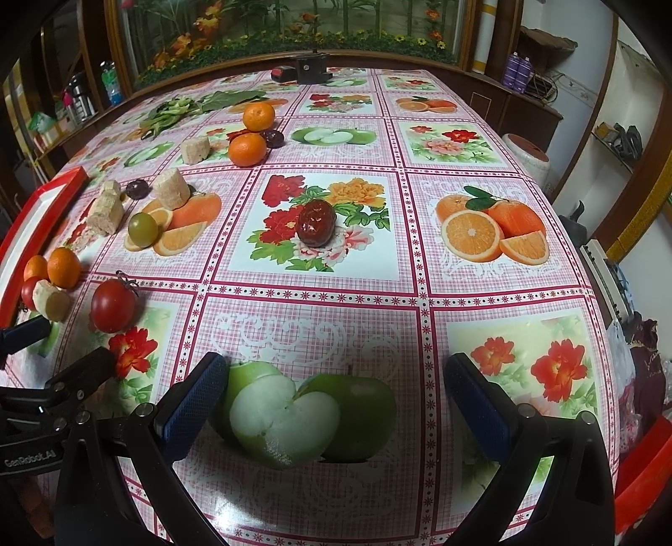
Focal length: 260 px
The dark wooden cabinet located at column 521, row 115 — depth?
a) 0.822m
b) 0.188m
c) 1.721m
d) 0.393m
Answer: a
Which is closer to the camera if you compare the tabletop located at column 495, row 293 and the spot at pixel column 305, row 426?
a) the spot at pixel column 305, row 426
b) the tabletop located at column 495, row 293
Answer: a
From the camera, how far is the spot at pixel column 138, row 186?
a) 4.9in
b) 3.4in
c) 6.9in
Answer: c
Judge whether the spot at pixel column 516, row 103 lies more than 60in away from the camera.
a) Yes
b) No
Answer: b
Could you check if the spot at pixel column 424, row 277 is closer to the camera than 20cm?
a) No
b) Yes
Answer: b
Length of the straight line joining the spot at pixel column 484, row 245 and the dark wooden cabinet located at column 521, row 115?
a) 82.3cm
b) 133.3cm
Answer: b
